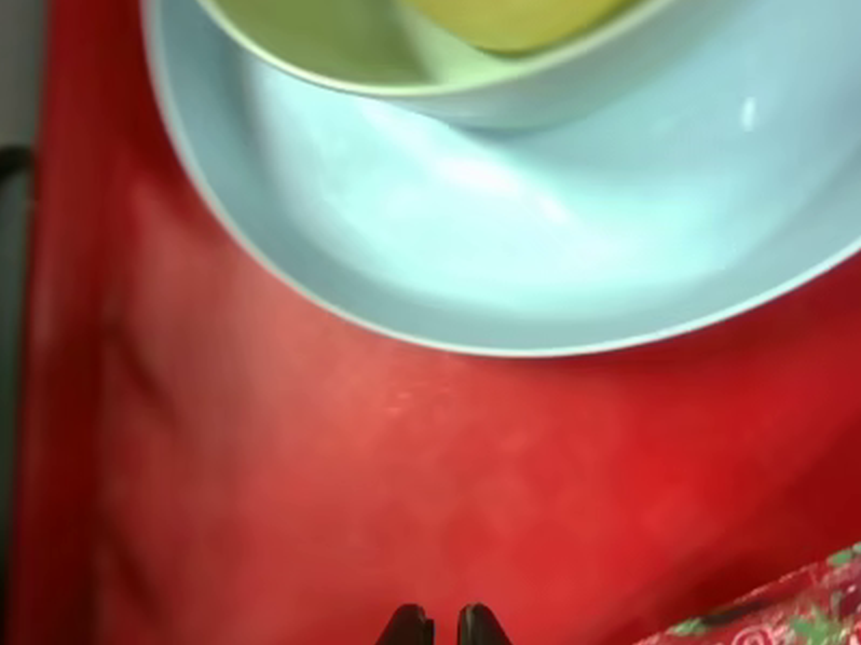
what move, relative to the hand itself, reaches the plate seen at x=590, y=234
Use millimeters. A rough figure will do. Write numbers in words.
Right thirty millimetres / up thirty-nine millimetres / forward sixty-nine millimetres
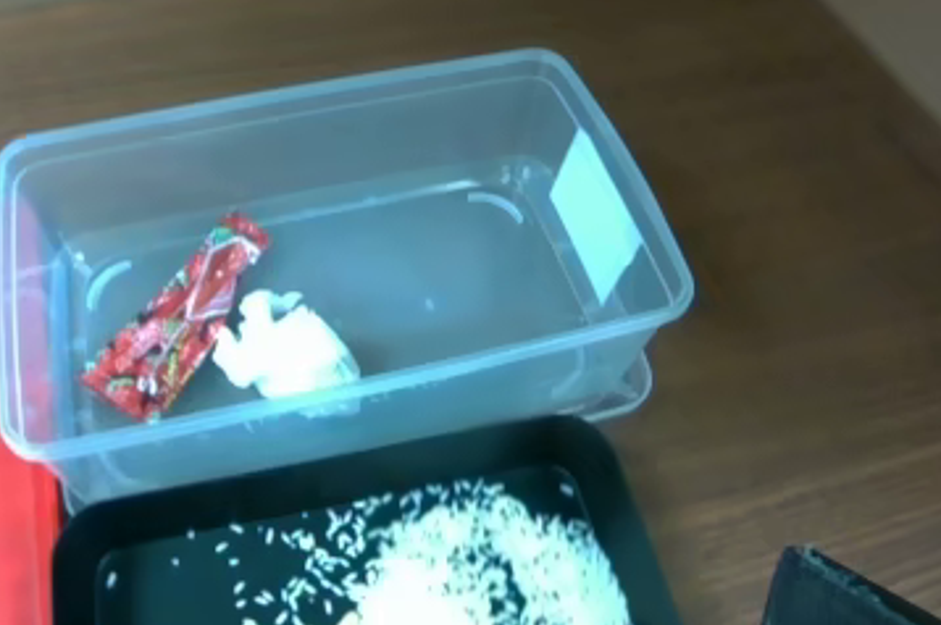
what move, relative to the hand itself, reaches the black tray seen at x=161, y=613
Use millimeters. A rough figure will do. Write numbers in words.
Left ninety-three millimetres / down two hundred forty-three millimetres / forward two hundred twenty-seven millimetres
